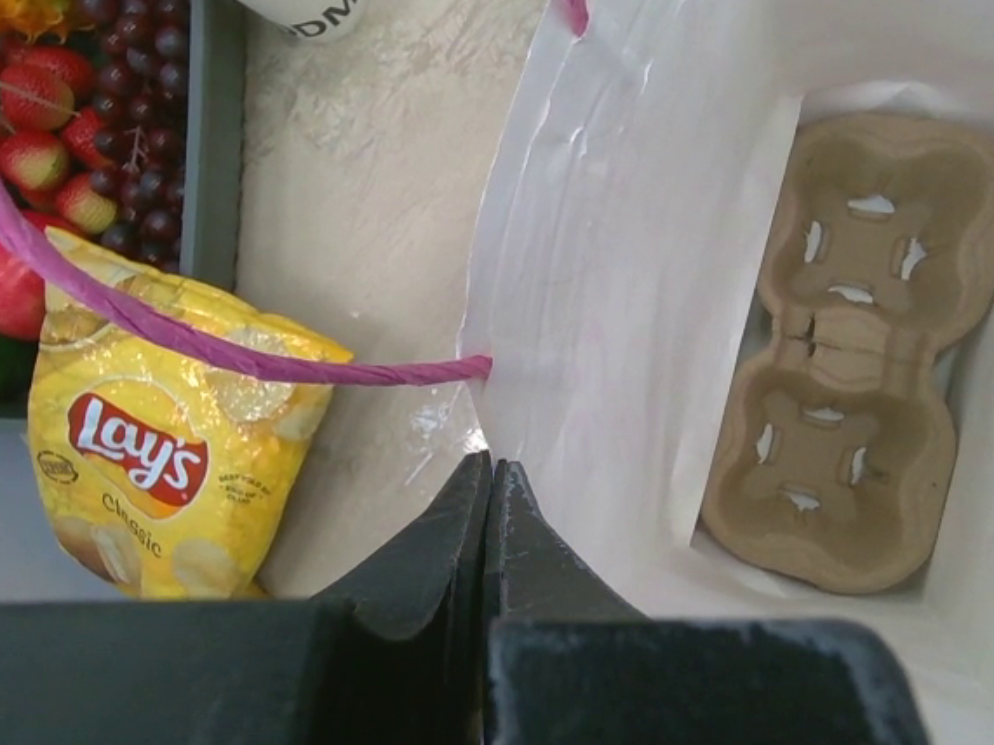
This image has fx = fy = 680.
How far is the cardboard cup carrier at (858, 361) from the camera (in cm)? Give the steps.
True span ~ 18.9 cm
Edge pixels: (804, 581), (920, 116)
Apparent span = sqrt((920 - 804)**2 + (581 - 116)**2) = 479 px
Depth = focal length * true span / apparent span = 680 * 18.9 / 479 = 26.8 cm
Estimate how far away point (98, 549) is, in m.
0.414
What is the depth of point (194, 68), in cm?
37.7
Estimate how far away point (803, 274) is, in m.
0.287
